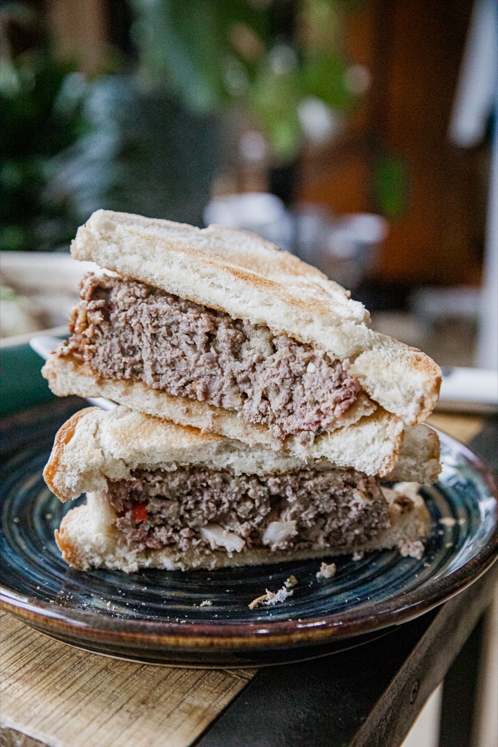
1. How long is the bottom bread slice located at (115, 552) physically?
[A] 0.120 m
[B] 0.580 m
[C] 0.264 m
[A] 0.120 m
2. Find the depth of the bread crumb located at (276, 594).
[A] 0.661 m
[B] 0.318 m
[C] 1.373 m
[B] 0.318 m
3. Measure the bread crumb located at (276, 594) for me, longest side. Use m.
0.016 m
